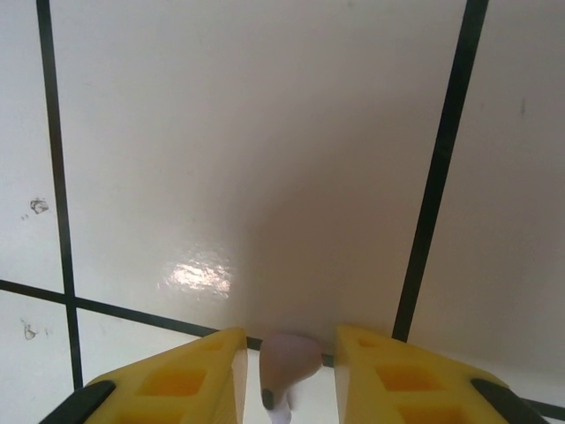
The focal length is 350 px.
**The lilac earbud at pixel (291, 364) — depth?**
I'd estimate 92mm.

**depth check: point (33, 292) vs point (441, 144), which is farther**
Looks like point (33, 292).

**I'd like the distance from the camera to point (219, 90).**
Somewhere near 82mm.

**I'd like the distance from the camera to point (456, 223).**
79mm or so.

